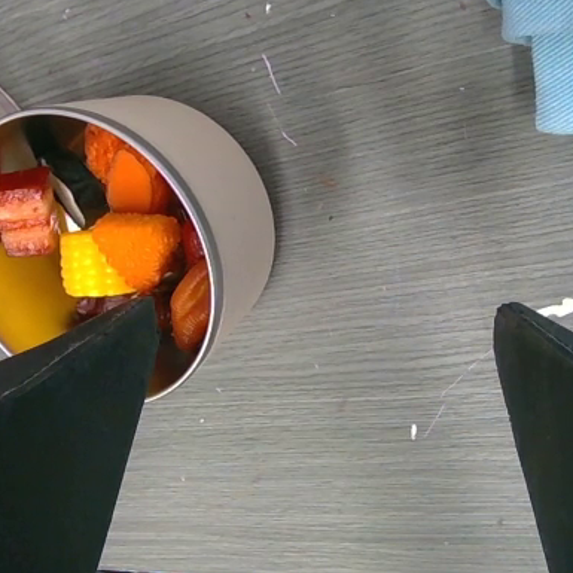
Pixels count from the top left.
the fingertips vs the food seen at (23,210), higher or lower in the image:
lower
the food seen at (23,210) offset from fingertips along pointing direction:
7 cm
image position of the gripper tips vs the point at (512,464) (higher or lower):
higher
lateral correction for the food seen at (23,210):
left
